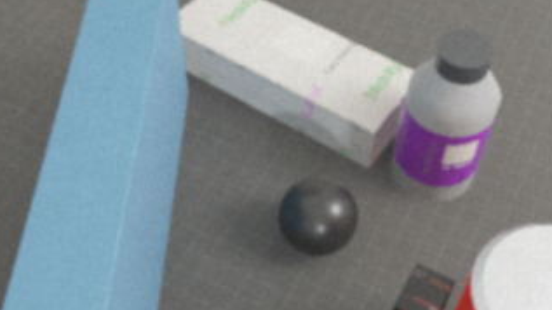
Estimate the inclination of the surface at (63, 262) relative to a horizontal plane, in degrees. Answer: 0°
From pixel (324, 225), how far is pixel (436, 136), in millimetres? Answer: 82 millimetres
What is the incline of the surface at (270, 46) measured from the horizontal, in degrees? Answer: 0°
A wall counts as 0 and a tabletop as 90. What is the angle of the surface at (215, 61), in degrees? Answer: 1°
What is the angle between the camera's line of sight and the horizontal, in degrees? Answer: 52°
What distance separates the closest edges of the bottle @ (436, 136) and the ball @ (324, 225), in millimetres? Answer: 44 millimetres
